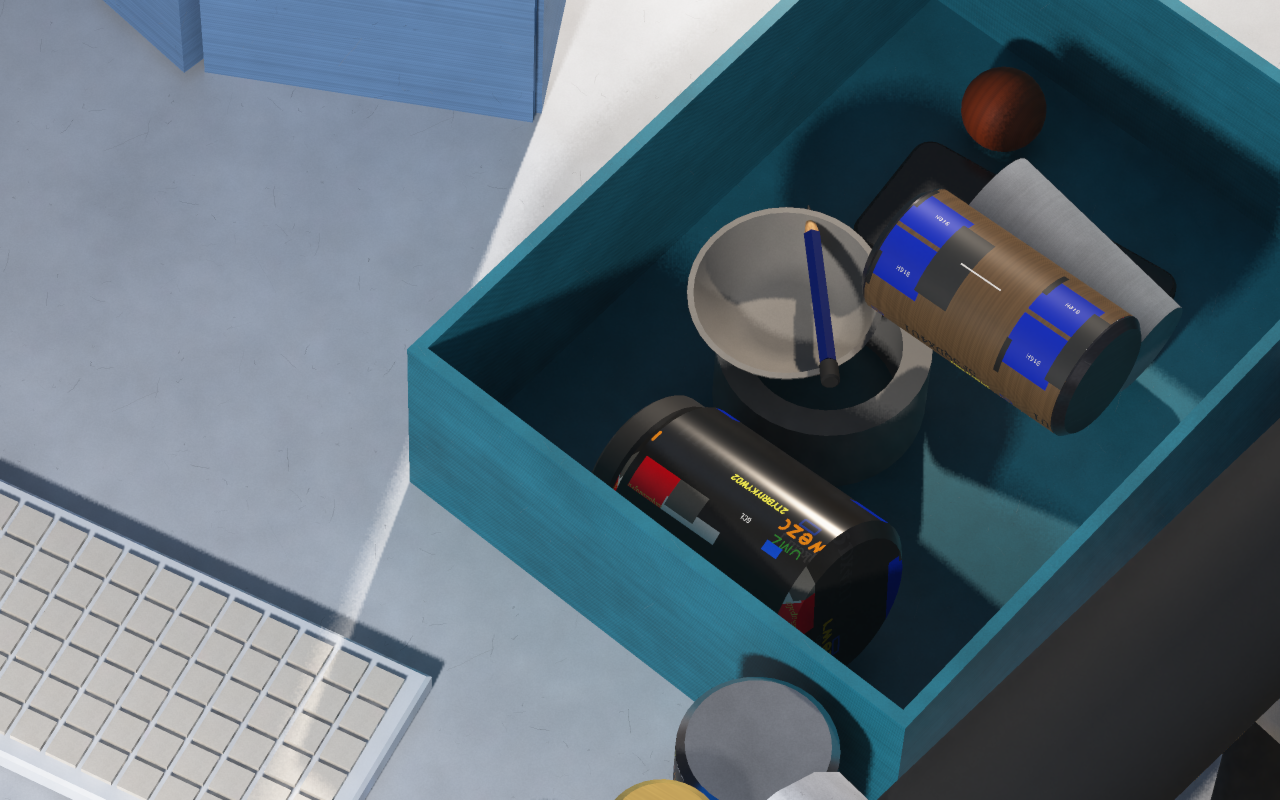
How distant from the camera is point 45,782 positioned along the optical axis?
2.449m

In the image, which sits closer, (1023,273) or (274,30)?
(1023,273)

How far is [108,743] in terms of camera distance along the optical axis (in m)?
2.453

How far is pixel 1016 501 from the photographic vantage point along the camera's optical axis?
254.8 cm

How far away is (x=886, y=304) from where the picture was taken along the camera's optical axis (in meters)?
2.476

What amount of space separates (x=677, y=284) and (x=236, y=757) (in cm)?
34.4

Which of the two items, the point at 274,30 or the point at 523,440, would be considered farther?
the point at 274,30

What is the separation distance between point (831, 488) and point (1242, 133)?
1.008 ft

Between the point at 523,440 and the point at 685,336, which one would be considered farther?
the point at 685,336

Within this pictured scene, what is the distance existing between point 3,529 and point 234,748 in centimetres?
16.5

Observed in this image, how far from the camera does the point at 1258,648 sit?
6.817 ft

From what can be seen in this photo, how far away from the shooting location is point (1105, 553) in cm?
244.3

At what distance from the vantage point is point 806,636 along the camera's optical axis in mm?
2372

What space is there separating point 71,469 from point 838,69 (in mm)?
440

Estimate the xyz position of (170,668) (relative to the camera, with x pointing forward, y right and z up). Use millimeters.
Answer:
(2471, -220, -126)

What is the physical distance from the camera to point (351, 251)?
261.8cm

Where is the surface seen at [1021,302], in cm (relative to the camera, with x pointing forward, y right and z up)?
(243.9, 17.7, 4.5)
